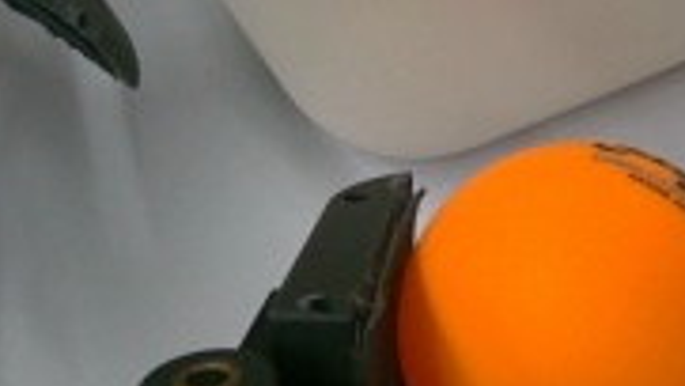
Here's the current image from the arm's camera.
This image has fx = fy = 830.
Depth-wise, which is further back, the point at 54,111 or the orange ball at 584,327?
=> the point at 54,111
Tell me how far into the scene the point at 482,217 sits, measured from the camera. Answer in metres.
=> 0.071 metres
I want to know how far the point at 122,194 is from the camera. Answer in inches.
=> 8.2 inches
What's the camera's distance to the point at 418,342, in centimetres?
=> 7.2 centimetres
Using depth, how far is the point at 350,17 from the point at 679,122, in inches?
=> 3.3 inches
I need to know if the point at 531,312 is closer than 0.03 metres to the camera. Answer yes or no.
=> no
